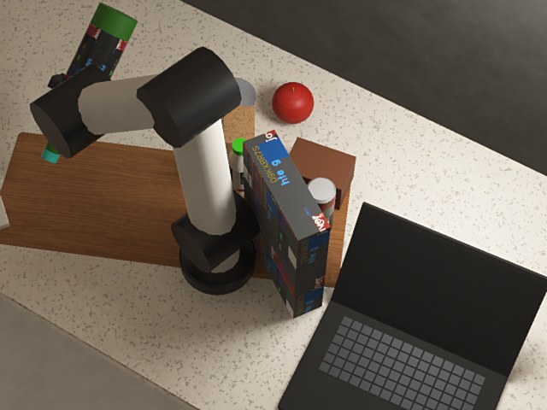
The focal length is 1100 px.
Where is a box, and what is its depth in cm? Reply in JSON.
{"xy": [286, 223], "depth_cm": 172.3}
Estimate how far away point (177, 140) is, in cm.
159.7
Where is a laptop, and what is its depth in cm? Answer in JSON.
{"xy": [415, 324], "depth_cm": 191.3}
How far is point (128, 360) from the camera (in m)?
1.910
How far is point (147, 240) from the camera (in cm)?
202.9
